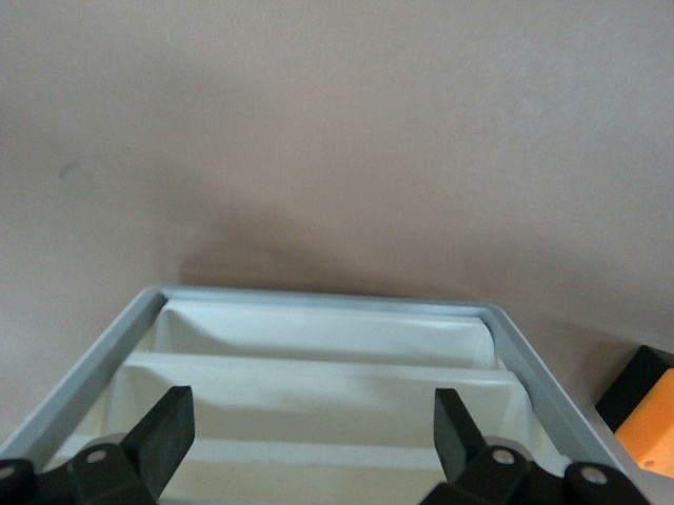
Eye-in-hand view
Going 20 cm along the direction the fingers point: short of the drawer at x=317, y=331 still?
=> No.
